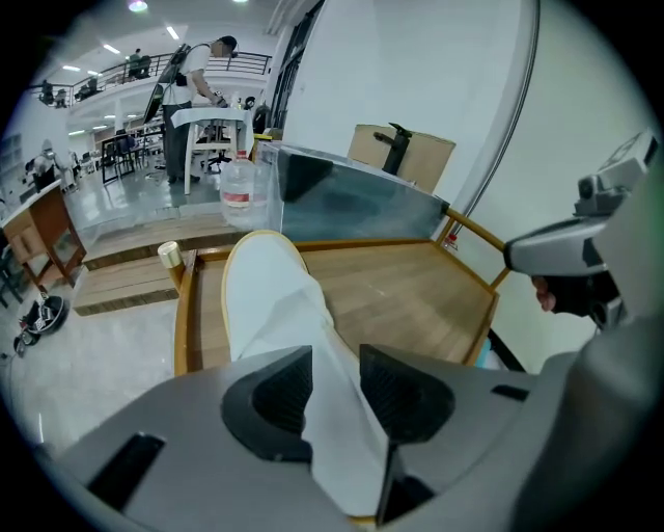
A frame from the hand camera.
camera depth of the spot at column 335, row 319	18.4 cm
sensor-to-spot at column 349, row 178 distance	21.7 cm
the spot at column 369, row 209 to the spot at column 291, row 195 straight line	15.3 cm
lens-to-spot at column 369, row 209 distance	28.2 cm
